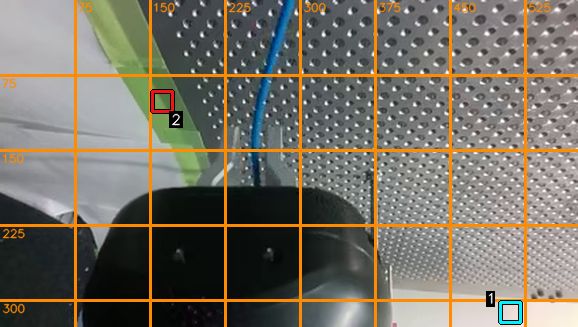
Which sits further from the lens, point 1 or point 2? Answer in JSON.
{"result": "point 1"}
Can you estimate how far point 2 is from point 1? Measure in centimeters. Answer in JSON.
{"result_cm": 77.7}
